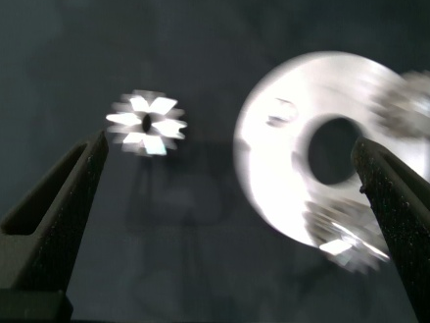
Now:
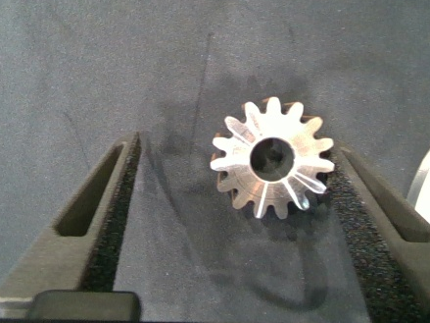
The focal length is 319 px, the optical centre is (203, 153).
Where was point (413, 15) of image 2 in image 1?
[226, 42]
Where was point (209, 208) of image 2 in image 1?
[126, 166]
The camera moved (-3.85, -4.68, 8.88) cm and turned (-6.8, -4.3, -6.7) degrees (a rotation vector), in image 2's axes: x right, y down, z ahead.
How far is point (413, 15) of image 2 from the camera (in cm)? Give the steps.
In image 1: (226, 42)
Lens distortion: small
Corrected for the turn = (226, 42) rotated by (6.8, 4.3, 6.7) degrees = (268, 1)
Parallax in x = 268 - 413 = -145 px
Pixels from centre = 268 - 203 = 65 px
Depth = (focal length * move right - pixels from centre * move ahead) / parallax = (319 * (-3.85) - 65 * 8.88) / (-145) = (-1228.15 - 577.2) / (-145) = -1805.35 / (-145) = 12.5 cm
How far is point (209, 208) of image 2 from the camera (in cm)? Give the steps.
In image 1: (126, 166)
Lens distortion: small
Corrected for the turn = (126, 166) rotated by (6.8, 4.3, 6.7) degrees = (152, 121)
Parallax in y = 121 - 208 = -87 px
Pixels from centre = 121 - 153 = -32 px
Depth = (focal length * move down - pixels from centre * move ahead) / parallax = (319 * (-4.68) - (-32) * 8.88) / (-87) = (-1492.92 - (-284.16)) / (-87) = -1208.76 / (-87) = 13.9 cm
